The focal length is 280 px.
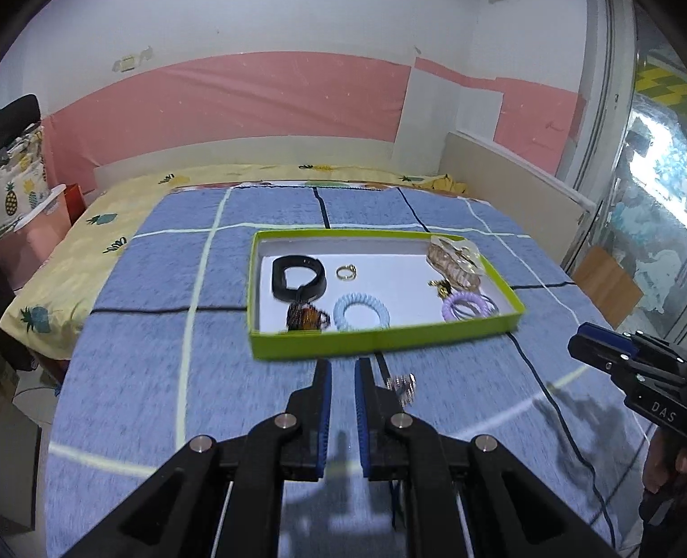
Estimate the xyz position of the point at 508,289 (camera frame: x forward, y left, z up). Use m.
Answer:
(0.280, -0.191, -0.010)

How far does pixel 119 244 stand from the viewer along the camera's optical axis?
2.327 ft

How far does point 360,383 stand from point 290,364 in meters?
0.12

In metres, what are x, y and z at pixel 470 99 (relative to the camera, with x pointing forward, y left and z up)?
(1.153, -0.686, 0.987)

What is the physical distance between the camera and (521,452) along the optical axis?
157 mm

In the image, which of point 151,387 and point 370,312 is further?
point 370,312

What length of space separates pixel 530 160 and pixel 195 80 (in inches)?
61.12

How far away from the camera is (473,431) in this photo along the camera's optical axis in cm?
17.4

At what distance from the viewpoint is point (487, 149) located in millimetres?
1072

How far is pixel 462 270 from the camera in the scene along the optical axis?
0.29m

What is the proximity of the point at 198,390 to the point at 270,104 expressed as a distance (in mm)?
1349

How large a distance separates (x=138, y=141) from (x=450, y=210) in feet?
4.93

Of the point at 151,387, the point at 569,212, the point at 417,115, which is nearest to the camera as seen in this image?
the point at 151,387

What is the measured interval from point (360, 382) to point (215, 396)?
0.13m

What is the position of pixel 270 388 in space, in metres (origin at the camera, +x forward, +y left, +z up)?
(0.187, 0.054, -0.080)

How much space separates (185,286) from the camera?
0.26 meters

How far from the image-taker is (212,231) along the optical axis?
0.34m

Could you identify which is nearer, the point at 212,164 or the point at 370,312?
the point at 370,312

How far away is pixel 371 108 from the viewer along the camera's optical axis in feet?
4.01

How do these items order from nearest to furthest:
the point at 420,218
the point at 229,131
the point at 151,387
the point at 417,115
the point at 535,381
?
the point at 151,387
the point at 535,381
the point at 420,218
the point at 229,131
the point at 417,115

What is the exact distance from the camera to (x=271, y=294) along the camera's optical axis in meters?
0.26

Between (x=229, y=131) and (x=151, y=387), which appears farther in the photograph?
(x=229, y=131)

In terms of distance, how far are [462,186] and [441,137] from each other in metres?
0.35
